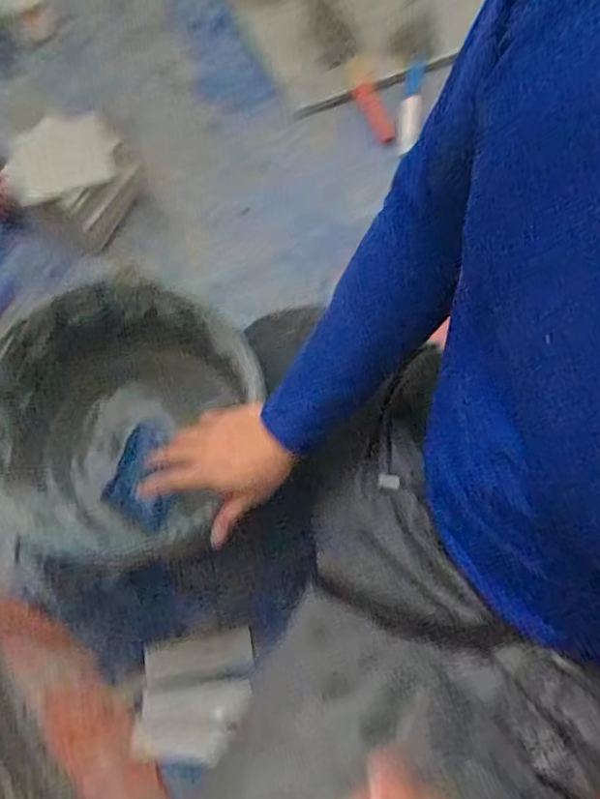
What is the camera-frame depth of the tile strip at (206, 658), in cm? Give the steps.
Edge pixels: (144, 667), (253, 649)
True span across the line of sight ≈ 15.9 cm
Apparent span = √((253 - 144)² + (667 - 649)²) = 110 px
Focal length ≈ 550 px
Depth = focal length · true span / apparent span = 550 · 15.9 / 110 = 79.5 cm
